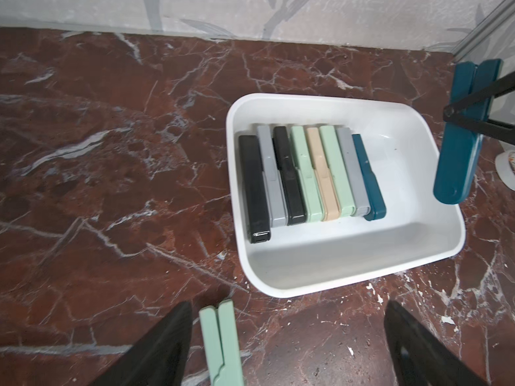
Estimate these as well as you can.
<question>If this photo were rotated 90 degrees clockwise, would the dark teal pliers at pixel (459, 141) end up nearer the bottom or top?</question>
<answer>bottom</answer>
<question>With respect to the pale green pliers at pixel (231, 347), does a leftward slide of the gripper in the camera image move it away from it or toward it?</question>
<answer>toward it</answer>
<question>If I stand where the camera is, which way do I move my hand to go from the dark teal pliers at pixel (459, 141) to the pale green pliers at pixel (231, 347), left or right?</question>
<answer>left</answer>
